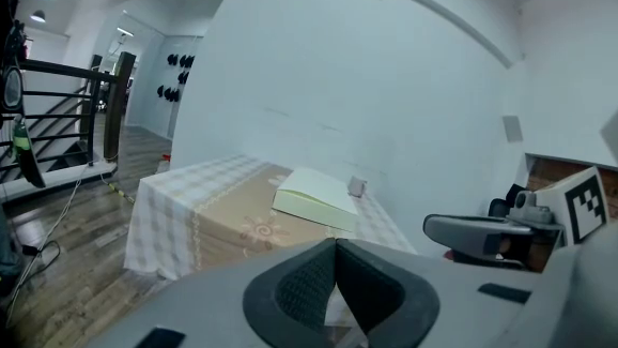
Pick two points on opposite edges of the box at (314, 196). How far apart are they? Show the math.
Real span: about 23.1 cm
Edge pixels: (279, 185), (356, 209)
Apparent span = sqrt((356 - 279)^2 + (209 - 185)^2) = 81 px
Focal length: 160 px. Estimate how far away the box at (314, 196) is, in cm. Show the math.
Distance from the camera = focal length * real span / apparent span = 160 * 23.1 / 81 = 45.6 cm
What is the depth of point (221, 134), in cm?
84.3
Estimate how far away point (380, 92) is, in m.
0.846
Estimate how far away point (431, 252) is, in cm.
100.5
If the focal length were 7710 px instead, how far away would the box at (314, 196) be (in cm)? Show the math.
Distance from the camera = focal length * real span / apparent span = 7710 * 23.1 / 81 = 2198.8 cm
